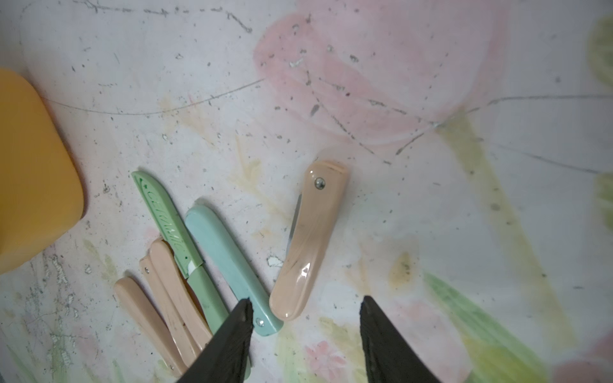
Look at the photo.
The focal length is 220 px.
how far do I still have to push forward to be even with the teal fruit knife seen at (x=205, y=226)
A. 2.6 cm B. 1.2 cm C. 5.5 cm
C. 5.5 cm
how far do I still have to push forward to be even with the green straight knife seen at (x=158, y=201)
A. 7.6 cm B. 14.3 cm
A. 7.6 cm
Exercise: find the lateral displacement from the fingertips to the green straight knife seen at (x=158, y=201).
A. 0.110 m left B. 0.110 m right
A. 0.110 m left
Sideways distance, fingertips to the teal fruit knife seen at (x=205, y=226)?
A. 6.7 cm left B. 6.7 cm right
A. 6.7 cm left
